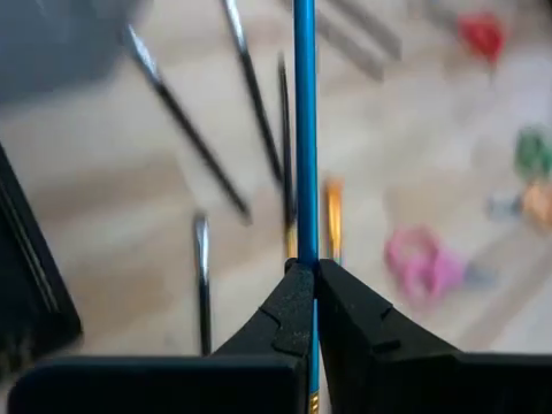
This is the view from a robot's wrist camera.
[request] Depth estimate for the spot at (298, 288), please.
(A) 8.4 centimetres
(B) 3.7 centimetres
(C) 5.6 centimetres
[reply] A
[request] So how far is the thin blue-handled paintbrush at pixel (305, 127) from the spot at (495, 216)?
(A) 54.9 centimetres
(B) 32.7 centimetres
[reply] B
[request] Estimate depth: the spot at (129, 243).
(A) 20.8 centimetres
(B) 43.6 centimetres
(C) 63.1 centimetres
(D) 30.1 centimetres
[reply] A
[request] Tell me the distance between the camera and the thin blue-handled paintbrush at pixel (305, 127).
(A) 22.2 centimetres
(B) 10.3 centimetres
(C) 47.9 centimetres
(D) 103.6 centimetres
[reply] B
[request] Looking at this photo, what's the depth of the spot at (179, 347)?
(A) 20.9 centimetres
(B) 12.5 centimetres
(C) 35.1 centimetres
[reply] A
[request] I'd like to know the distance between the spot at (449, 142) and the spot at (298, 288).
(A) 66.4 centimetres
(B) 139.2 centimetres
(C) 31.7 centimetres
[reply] C
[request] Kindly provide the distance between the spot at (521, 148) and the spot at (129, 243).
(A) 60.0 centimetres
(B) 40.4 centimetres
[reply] B
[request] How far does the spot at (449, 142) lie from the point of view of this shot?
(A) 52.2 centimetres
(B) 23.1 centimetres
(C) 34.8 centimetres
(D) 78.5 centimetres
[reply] C
